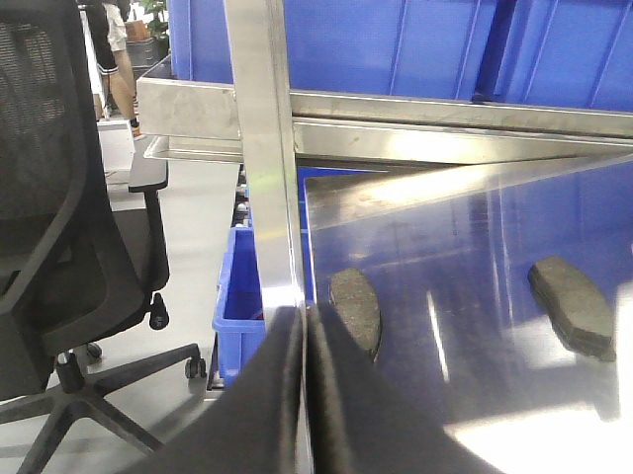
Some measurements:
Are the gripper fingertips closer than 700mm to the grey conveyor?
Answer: yes
